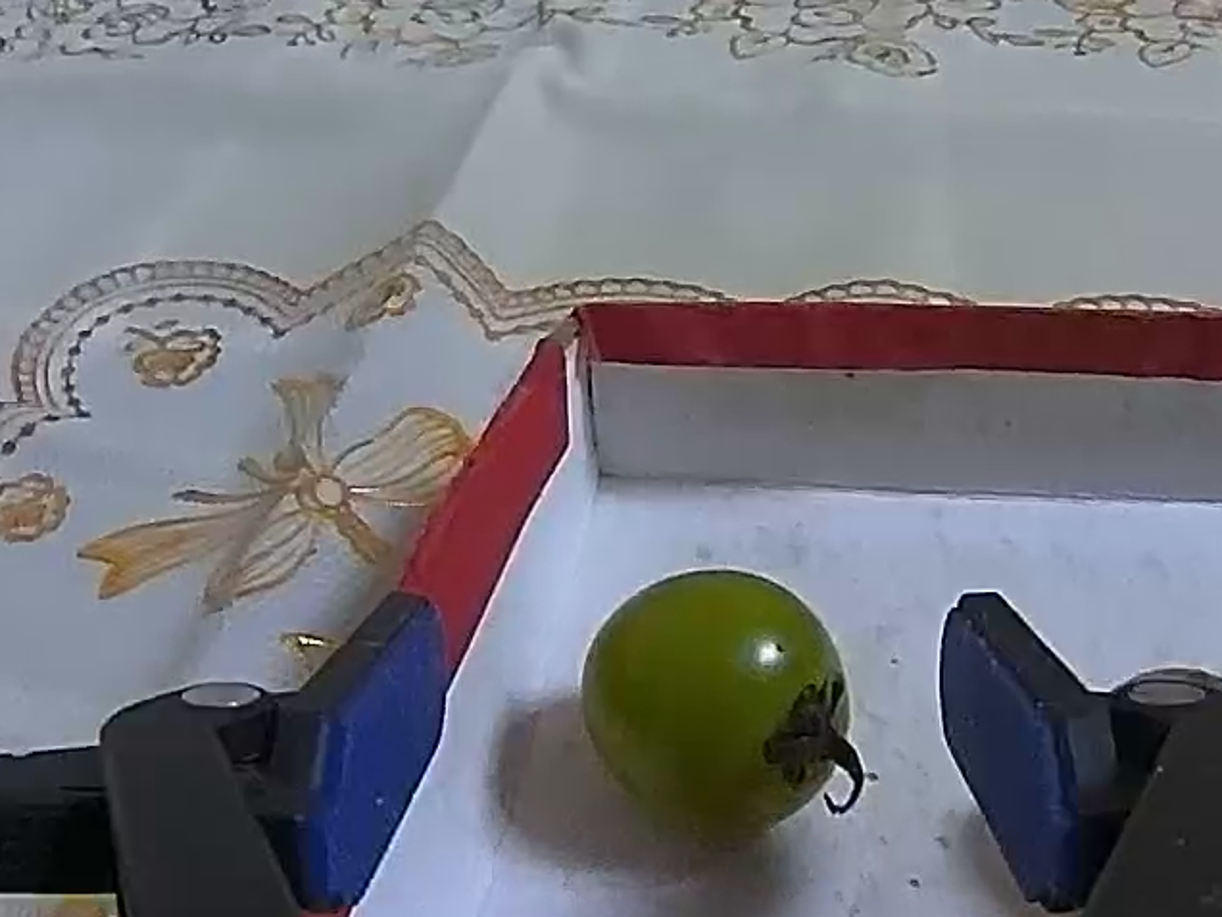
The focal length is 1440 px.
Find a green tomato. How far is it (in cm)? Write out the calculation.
Pixel: (713, 696)
Opposite edges: (681, 573), (748, 833)
Span in pixels = √((748 − 681)² + (833 − 573)²) = 268 px
Physical span ≈ 3.4 cm
Distance from the camera = focal length × physical span / span in pixels = 1440 × 3.4 / 268 = 18.3 cm
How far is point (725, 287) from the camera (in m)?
0.302
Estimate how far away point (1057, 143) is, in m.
0.354
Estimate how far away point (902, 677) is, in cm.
20.5
